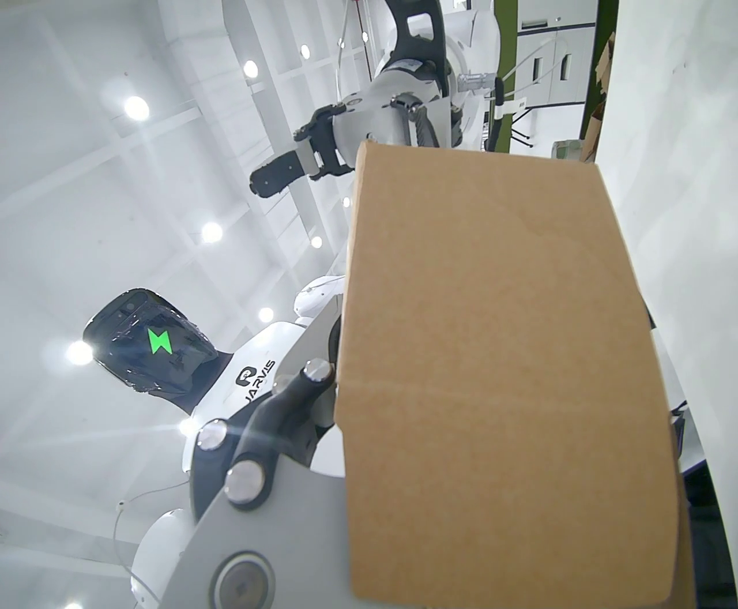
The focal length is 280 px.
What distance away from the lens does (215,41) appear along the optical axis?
325.1cm

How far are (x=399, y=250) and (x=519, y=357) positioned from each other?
0.04 meters

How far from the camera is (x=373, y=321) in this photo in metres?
0.06

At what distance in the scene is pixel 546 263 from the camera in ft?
0.24

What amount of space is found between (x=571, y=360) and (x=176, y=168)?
4410 millimetres

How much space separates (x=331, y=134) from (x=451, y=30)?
0.489ft

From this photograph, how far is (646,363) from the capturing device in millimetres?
62

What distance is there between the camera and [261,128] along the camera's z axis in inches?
159.96

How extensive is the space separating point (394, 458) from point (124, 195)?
413.6 centimetres

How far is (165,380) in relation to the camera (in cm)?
47.0

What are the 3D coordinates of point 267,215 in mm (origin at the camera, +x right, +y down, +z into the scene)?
(-1635, -1252, 4387)

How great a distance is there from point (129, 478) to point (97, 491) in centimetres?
33.5

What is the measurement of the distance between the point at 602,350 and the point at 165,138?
4.44 meters

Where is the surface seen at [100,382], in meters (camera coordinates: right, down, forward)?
(-3.030, 1.005, 2.856)

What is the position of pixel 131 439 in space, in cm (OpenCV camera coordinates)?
(-291.0, 178.0, 311.4)

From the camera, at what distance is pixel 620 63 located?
1.124 feet

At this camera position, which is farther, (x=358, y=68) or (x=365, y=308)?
(x=358, y=68)

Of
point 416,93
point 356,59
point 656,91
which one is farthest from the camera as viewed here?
point 356,59

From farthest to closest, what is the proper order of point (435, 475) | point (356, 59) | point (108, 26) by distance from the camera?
1. point (356, 59)
2. point (108, 26)
3. point (435, 475)

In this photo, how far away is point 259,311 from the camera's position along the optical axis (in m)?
4.47

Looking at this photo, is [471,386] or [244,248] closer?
[471,386]

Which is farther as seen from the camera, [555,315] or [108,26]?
[108,26]

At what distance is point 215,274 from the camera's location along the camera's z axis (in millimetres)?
3933
